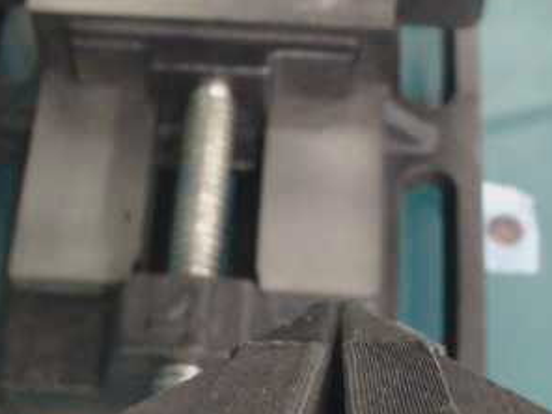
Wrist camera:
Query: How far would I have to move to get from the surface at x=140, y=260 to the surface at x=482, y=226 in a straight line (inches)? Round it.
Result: 4 in
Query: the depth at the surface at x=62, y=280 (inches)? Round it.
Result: 12 in
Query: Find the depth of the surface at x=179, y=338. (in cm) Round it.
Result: 28 cm
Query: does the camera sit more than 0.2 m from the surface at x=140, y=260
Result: yes
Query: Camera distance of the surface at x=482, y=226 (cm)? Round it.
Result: 34 cm
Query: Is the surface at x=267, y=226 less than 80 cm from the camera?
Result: yes
